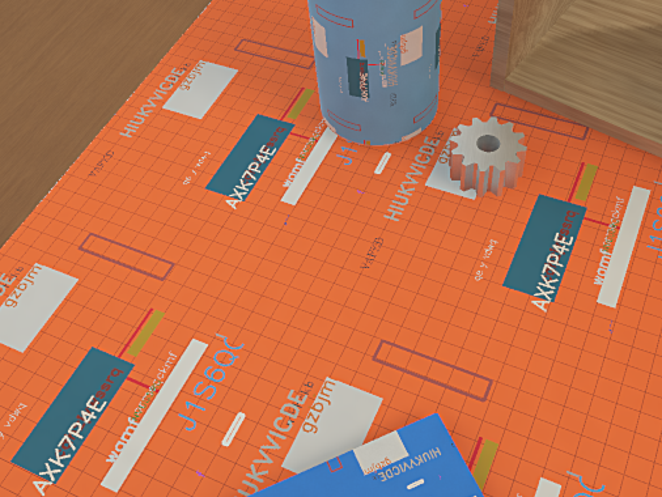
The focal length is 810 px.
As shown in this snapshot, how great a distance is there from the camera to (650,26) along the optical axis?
463 millimetres

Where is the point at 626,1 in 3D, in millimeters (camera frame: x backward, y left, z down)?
(-478, -176, -147)

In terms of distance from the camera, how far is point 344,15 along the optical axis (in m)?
0.37

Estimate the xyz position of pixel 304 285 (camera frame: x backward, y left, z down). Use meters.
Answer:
(-0.390, 0.013, 0.018)

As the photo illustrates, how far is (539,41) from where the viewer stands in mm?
463

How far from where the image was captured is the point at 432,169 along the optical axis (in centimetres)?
42.8

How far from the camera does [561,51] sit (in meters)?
0.46

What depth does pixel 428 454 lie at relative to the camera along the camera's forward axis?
0.33m

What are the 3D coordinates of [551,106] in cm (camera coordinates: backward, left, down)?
(-43.9, -12.0, -7.8)

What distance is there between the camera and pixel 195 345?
375 mm

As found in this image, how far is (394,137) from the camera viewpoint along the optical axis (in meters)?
0.43

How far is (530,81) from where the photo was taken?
1.457 ft
